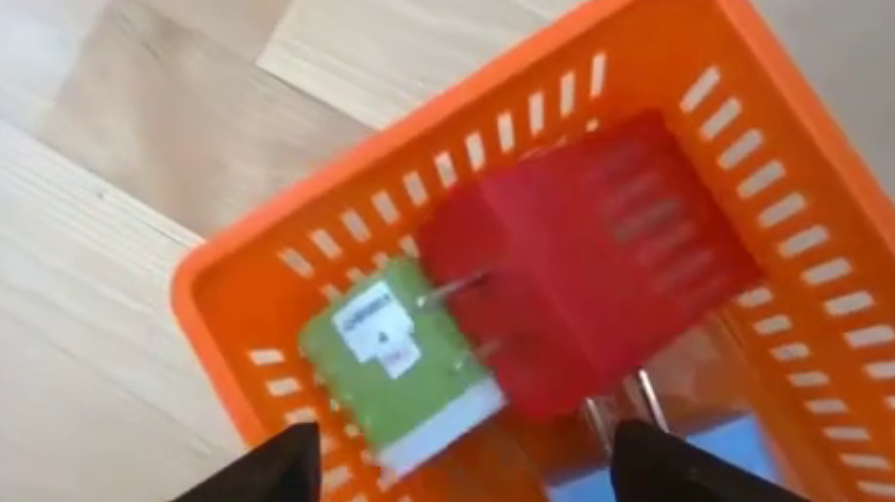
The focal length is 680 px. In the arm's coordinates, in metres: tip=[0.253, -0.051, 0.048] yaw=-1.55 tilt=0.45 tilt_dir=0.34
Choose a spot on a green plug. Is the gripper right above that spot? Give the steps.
Green plug: pixel (398, 362)
Spot straight below the gripper: (490, 426)
Gap right in the image: about -0.018 m
Gap up in the image: about 0.015 m
Image right, in the arm's axes = (cos(yaw), sin(yaw)) = (cos(-1.55), sin(-1.55)) = (0.021, -1.000)
Image up, in the arm's axes = (-sin(yaw), cos(yaw)) = (1.000, 0.021)
Move = gap right * image right + gap up * image up = -0.018 * (0.021, -1.000) + 0.015 * (1.000, 0.021) = (0.015, 0.018) m
New position = tip + move = (0.253, -0.051) + (0.015, 0.018) = (0.268, -0.033) m
Length of the move = sqrt(0.015^2 + 0.018^2) = 0.023 m
Lined up (within 0.02 m)? 0.023 >= 0.02, so no
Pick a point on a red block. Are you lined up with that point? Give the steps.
Red block: pixel (582, 279)
Spot straight below the gripper: (490, 426)
Gap right in the image: about 0.019 m
Gap up in the image: about 0.031 m
Image right, in the arm's axes = (cos(yaw), sin(yaw)) = (cos(-1.55), sin(-1.55)) = (0.021, -1.000)
Image up, in the arm's axes = (-sin(yaw), cos(yaw)) = (1.000, 0.021)
Move = gap right * image right + gap up * image up = 0.019 * (0.021, -1.000) + 0.031 * (1.000, 0.021) = (0.031, -0.018) m
New position = tip + move = (0.253, -0.051) + (0.031, -0.018) = (0.284, -0.069) m
Length of the move = sqrt(0.031^2 + (-0.018)^2) = 0.036 m
Lined up (within 0.02 m)? 0.036 >= 0.02, so no
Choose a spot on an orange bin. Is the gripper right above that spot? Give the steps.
Orange bin: pixel (833, 383)
Spot straight below the gripper: (490, 426)
Gap right in the image: about 0.072 m
Gap up in the image: about 0.011 m
Image right, in the arm's axes = (cos(yaw), sin(yaw)) = (cos(-1.55), sin(-1.55)) = (0.021, -1.000)
Image up, in the arm's axes = (-sin(yaw), cos(yaw)) = (1.000, 0.021)
Move = gap right * image right + gap up * image up = 0.072 * (0.021, -1.000) + 0.011 * (1.000, 0.021) = (0.013, -0.072) m
New position = tip + move = (0.253, -0.051) + (0.013, -0.072) = (0.266, -0.123) m
Length of the move = sqrt(0.013^2 + (-0.072)^2) = 0.073 m
Lined up (within 0.02 m)? 0.073 >= 0.02, so no
